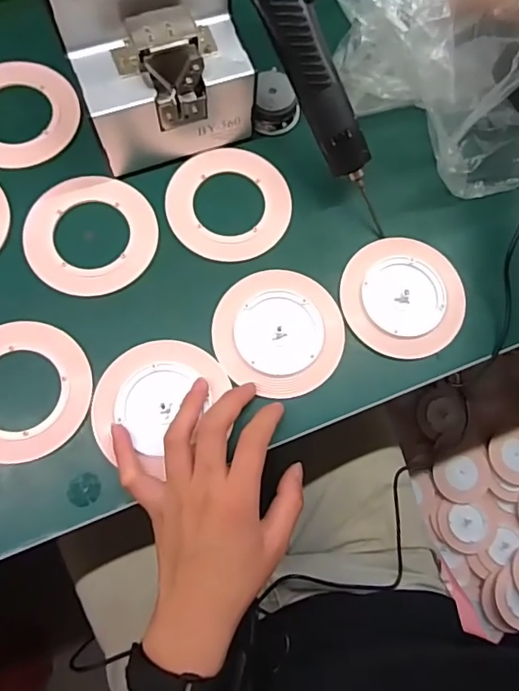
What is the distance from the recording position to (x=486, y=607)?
857 mm

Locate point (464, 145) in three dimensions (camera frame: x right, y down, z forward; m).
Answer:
(0.174, -0.171, 0.434)

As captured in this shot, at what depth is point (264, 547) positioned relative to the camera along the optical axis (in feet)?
1.159

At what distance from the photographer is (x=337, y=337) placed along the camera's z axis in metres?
0.408

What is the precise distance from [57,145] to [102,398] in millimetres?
220

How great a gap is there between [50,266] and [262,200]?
0.583 ft

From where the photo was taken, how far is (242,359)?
40.0cm

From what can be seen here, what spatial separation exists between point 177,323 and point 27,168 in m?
0.181

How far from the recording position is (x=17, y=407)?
389 millimetres

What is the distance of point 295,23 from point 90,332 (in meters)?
0.269

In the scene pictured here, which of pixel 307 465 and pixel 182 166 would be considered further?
pixel 307 465

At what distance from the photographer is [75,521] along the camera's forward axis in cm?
37.3

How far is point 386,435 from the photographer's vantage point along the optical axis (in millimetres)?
625

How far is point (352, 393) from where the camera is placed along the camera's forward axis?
40.1cm

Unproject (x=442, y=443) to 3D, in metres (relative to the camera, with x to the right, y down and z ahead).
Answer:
(0.323, 0.172, 0.910)

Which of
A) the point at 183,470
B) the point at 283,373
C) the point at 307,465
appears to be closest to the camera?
the point at 183,470

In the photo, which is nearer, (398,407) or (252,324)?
(252,324)

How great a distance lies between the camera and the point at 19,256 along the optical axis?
1.364 ft

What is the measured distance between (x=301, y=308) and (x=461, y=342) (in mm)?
133

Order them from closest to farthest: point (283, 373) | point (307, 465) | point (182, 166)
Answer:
point (283, 373) → point (182, 166) → point (307, 465)

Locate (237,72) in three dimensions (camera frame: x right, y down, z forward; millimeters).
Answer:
(-16, -199, 378)

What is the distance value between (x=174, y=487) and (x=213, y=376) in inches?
3.43

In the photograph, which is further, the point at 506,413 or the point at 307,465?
the point at 506,413
